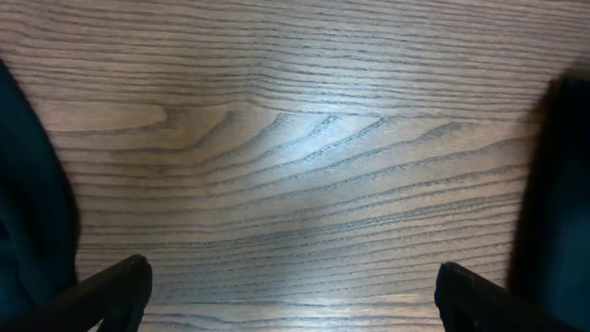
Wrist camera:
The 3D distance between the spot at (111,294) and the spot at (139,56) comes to 0.141 m.
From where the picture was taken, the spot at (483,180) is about 0.203 m away.
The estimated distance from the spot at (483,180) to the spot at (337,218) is 0.104 m.
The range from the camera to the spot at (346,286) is 0.199 m.
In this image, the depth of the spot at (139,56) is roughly 0.170 m.
